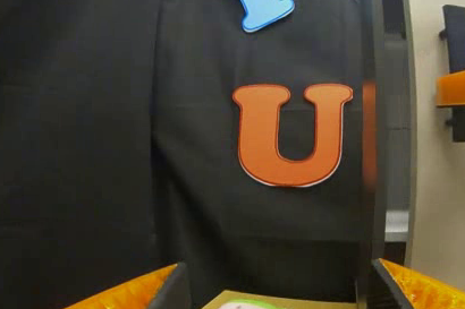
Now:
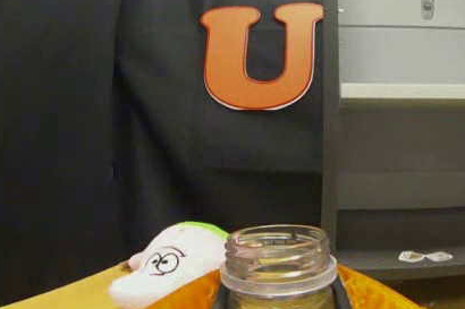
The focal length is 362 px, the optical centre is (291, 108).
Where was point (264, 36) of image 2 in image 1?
[295, 116]
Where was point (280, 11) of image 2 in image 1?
[310, 91]
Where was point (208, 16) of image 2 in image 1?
[239, 93]
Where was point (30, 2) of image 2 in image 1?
[63, 82]
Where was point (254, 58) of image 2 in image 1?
[286, 137]
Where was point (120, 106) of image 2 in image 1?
[157, 175]
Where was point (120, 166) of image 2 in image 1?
[159, 230]
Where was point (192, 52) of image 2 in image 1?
[225, 129]
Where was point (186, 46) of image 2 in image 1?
[219, 123]
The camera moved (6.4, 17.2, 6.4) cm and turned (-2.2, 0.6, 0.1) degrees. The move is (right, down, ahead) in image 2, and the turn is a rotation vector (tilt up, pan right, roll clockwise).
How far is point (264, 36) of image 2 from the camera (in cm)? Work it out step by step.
In image 1: (295, 116)
Lens distortion: too large to triangulate
Depth ≈ 81.0 cm
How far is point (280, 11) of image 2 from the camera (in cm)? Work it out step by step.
In image 1: (310, 91)
Lens distortion: too large to triangulate
Depth ≈ 81.1 cm
